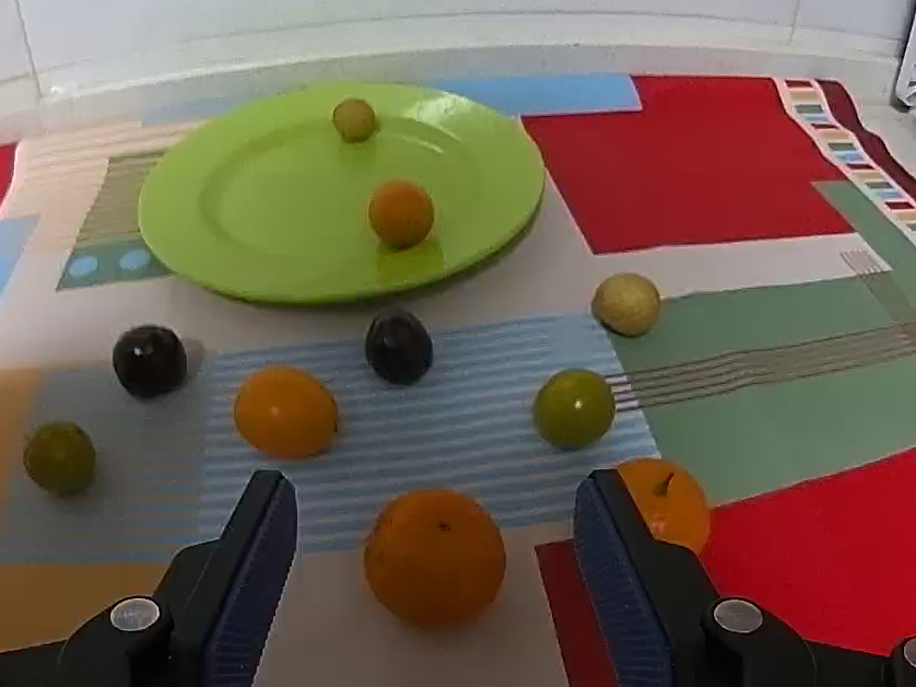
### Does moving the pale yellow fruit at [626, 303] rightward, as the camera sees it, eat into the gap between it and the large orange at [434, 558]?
no

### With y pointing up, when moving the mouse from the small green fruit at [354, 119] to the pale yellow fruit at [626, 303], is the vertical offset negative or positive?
negative

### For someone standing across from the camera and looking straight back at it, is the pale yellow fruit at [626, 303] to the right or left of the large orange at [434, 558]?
left

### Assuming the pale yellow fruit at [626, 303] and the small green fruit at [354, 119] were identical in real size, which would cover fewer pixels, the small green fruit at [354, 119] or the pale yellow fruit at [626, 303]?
the small green fruit

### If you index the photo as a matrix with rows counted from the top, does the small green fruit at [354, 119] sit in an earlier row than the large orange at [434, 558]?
yes

